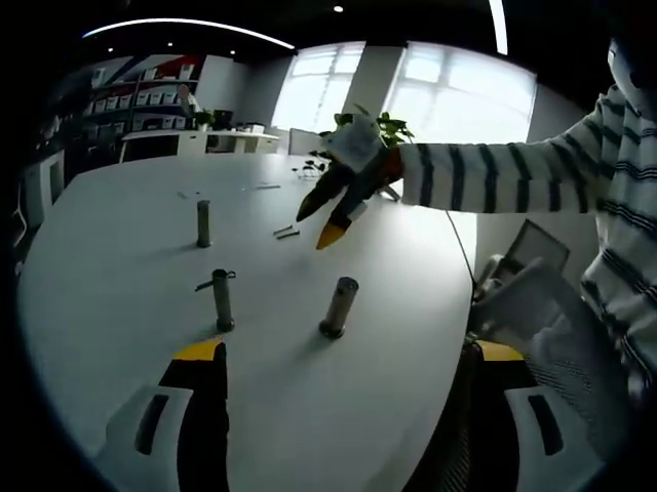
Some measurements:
Input: Distance of the spot at 449,241 relative to the spot at 240,416? Measure in centimetres. Digits only.
Output: 68.8
Input: Depth of the spot at 243,133 from the viewer? Measure in centimetres. Digits only.
Output: 258.1
Input: Which is the more faraway one, the spot at 462,237 or the spot at 266,311?
Output: spot at 462,237
Input: Distance of the spot at 371,437 from the lens? Measure in centimetres. Digits only.
Output: 12.6
Input: Guess how far the spot at 422,220 is from the lens. Measure in centimetres. Digits only.
Output: 75.5
Input: how far apart the spot at 422,220 and the spot at 243,133
Measure in centimetres. Digits only.
Output: 298.3
Input: camera to the spot at 240,416 distance pls
Measure in centimetres. Digits only.
Output: 11.3
